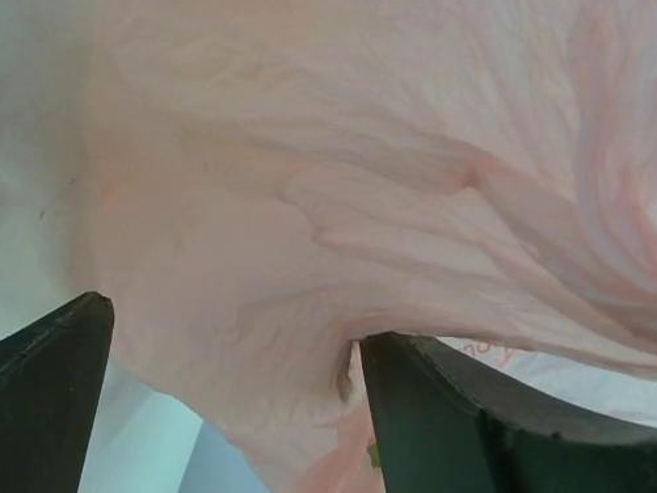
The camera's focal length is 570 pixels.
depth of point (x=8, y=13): 14 centimeters.
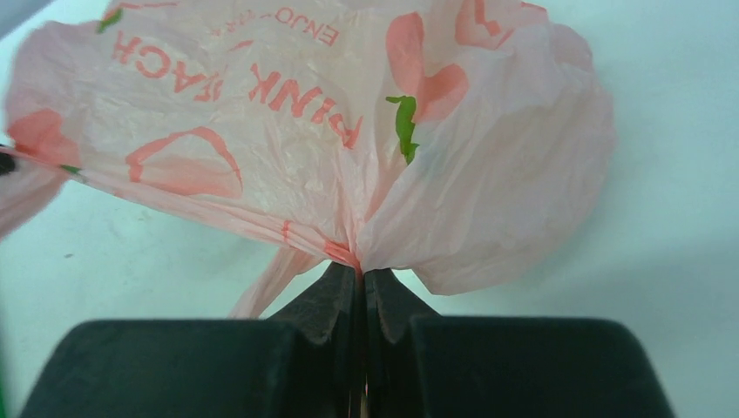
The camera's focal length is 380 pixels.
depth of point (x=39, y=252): 46 centimeters.
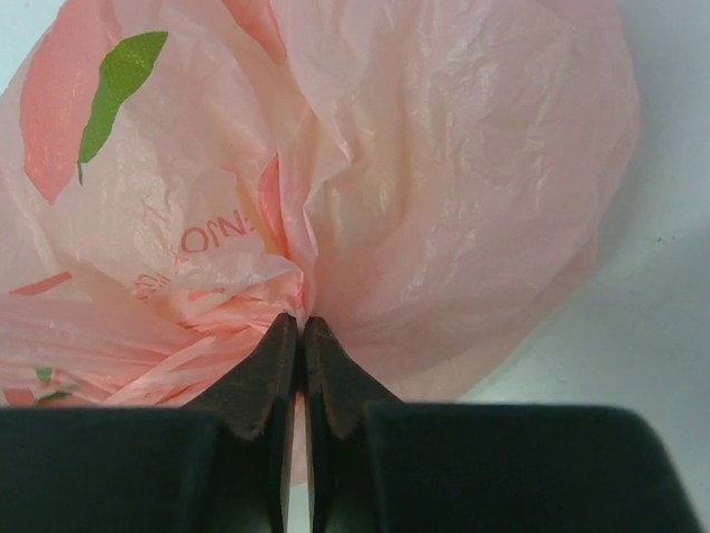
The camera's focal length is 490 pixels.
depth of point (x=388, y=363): 17 centimeters.
